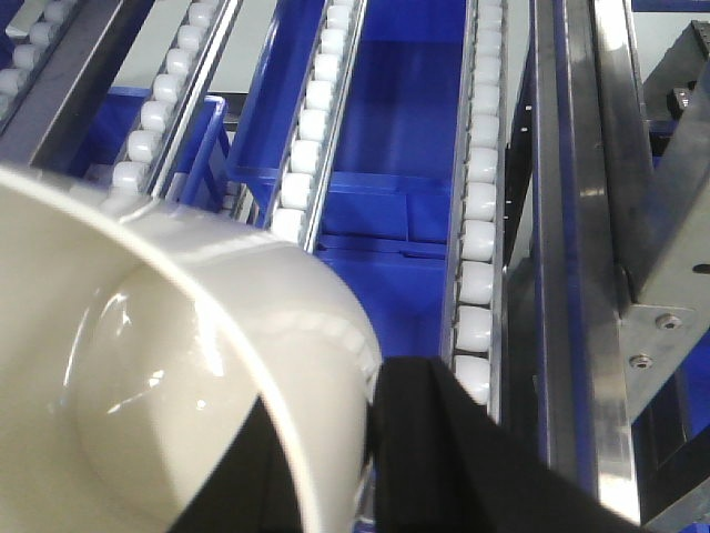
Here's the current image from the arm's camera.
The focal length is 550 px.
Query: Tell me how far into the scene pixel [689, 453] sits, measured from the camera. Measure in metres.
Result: around 0.483 m
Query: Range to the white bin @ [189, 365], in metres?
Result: around 0.172 m
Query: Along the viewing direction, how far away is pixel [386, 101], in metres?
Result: around 0.987 m
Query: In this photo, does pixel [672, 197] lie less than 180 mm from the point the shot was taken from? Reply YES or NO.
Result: NO
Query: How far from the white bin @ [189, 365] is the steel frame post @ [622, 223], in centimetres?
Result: around 30.6 cm
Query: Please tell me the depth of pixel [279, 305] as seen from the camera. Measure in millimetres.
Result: around 93 mm
